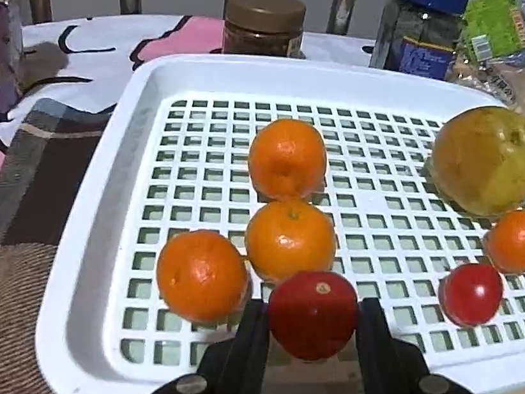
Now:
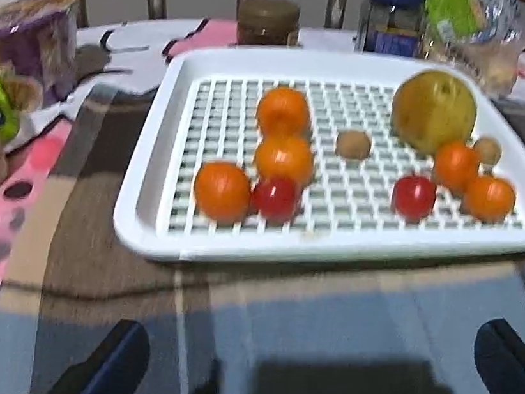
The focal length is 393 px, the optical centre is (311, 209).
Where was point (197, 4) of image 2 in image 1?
[179, 0]
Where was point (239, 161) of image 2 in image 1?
[223, 227]
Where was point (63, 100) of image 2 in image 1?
[2, 118]
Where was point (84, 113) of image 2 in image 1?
[21, 140]
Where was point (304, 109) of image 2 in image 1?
[317, 155]
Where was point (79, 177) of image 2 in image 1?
[3, 242]
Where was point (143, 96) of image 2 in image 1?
[98, 116]
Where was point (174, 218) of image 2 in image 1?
[128, 325]
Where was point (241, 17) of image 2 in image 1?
[229, 15]
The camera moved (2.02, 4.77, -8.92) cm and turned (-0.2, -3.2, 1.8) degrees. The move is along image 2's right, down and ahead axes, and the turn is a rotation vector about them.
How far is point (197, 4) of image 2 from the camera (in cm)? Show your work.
In image 1: (179, 0)
Lens distortion: too large to triangulate
Depth by eye ≈ 141.3 cm
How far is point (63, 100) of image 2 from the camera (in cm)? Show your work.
In image 1: (2, 118)
Lens distortion: too large to triangulate
Depth by eye ≈ 35.6 cm
